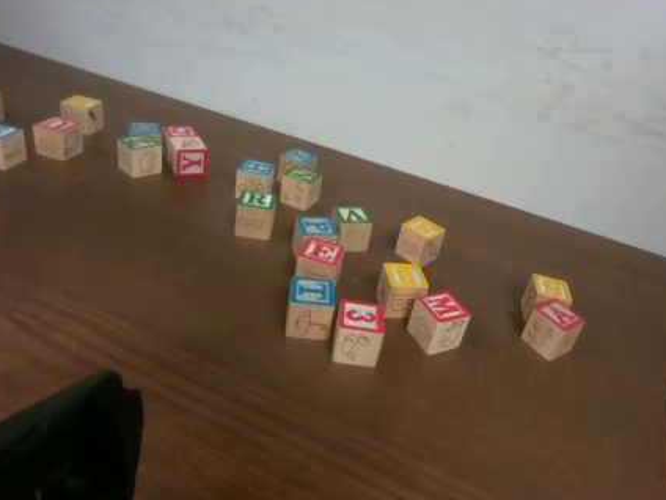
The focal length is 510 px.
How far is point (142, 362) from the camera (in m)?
0.303
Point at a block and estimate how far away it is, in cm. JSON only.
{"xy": [360, 327], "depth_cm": 32.8}
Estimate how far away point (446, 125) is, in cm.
60.3
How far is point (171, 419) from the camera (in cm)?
27.5
